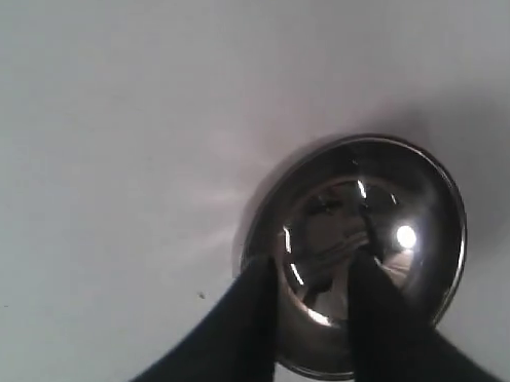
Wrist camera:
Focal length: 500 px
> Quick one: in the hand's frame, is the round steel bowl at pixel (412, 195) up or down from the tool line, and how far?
Down by 4.5 centimetres
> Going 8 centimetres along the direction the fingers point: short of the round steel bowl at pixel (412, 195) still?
Yes
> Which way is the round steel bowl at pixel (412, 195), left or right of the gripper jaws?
right
